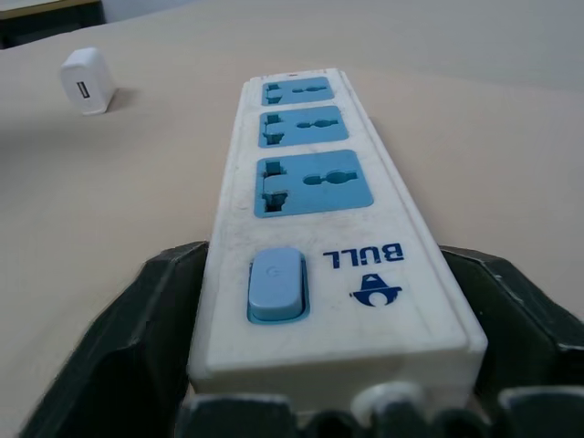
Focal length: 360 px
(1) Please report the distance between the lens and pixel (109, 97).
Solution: About 11.0 inches from the camera.
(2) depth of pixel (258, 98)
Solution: About 6.3 inches.
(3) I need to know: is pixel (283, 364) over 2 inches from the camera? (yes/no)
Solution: Yes.
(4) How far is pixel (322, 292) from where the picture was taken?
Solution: It's roughly 2.9 inches from the lens.
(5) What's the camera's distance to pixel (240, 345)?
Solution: Depth: 2.6 inches.
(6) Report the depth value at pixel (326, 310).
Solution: That's 2.8 inches.
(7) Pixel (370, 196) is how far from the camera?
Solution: Estimated at 3.7 inches.
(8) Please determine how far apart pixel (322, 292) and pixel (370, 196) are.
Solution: Roughly 1.3 inches.
